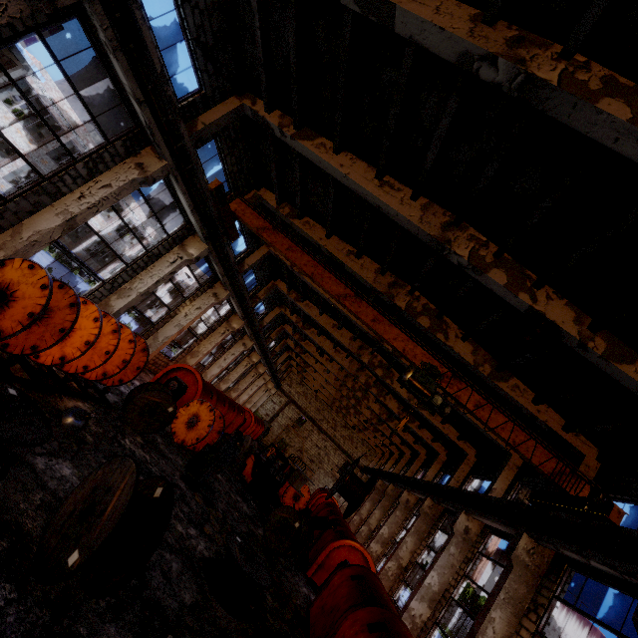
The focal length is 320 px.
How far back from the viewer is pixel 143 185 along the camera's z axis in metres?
10.2

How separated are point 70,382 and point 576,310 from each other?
47.1 ft

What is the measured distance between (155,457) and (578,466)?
14553 mm

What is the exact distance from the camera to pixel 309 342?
3162cm

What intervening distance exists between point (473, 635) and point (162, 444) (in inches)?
455

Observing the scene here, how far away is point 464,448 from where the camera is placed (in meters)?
19.9

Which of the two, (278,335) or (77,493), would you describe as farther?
(278,335)

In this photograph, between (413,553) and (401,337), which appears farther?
(413,553)

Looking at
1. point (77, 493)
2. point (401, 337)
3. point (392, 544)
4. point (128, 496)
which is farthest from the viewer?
point (392, 544)

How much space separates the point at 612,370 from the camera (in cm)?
819

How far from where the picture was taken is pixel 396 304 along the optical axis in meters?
13.5

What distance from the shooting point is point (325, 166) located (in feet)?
34.9

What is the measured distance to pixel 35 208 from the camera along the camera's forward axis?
9117 mm

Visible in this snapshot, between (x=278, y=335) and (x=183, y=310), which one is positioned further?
(x=278, y=335)

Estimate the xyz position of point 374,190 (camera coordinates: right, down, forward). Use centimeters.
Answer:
(173, -400, 997)

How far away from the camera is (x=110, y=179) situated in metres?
9.77

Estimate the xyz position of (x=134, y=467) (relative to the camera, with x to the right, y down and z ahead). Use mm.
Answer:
(-2677, 2143, 4617)

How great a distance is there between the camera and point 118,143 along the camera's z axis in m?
9.62

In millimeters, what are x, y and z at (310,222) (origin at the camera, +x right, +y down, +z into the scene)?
(-398, -4519, 14984)

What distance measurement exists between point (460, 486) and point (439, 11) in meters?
21.1

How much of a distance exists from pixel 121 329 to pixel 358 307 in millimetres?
8135

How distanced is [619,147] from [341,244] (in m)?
10.2

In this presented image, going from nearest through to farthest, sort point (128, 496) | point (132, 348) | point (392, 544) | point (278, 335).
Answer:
1. point (128, 496)
2. point (132, 348)
3. point (392, 544)
4. point (278, 335)
